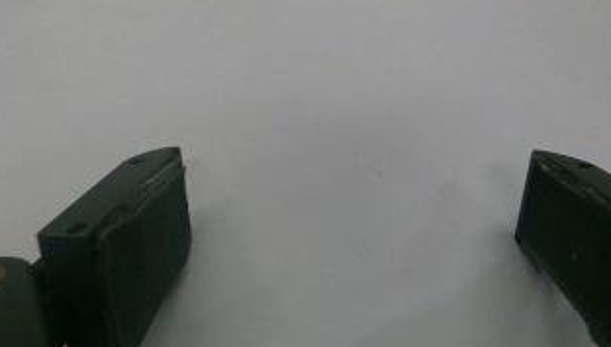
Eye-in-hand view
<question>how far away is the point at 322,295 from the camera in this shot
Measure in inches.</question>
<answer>Seen from the camera, the point at 322,295 lies at a depth of 3.8 inches.</answer>
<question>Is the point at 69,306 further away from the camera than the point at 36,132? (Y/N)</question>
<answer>N</answer>
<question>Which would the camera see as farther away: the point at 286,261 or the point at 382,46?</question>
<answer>Of the point at 286,261 and the point at 382,46, the one with the larger depth is the point at 382,46.</answer>
